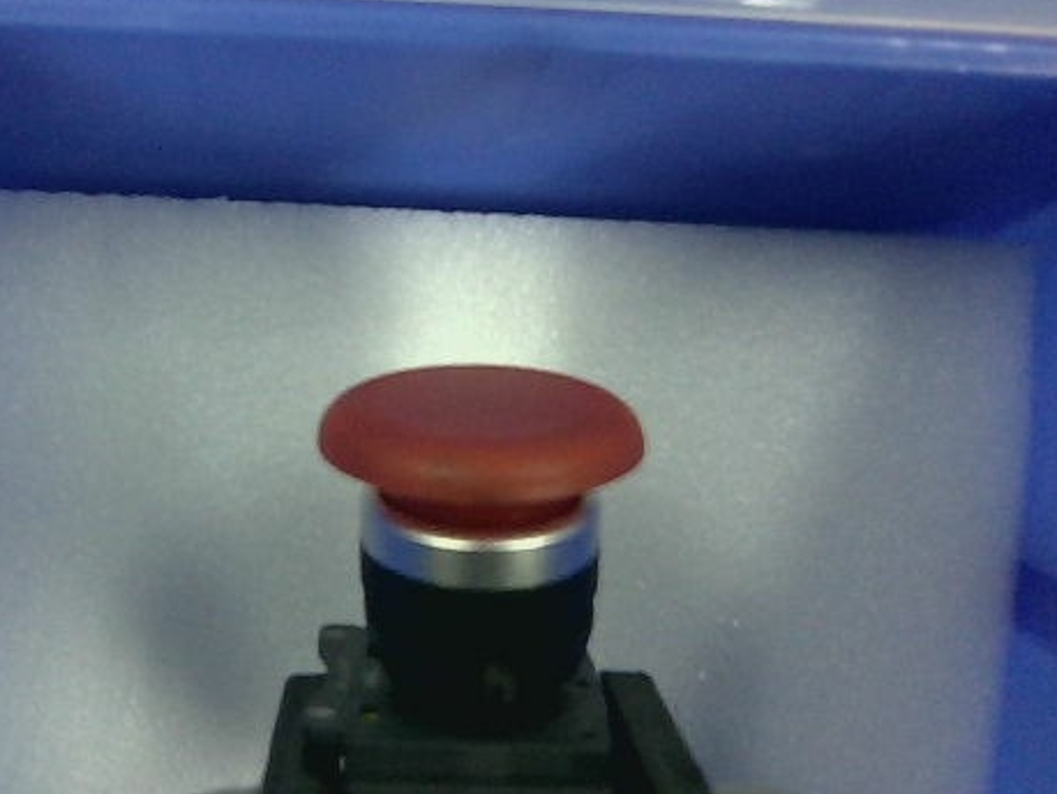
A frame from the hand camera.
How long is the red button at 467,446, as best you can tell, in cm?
4.1
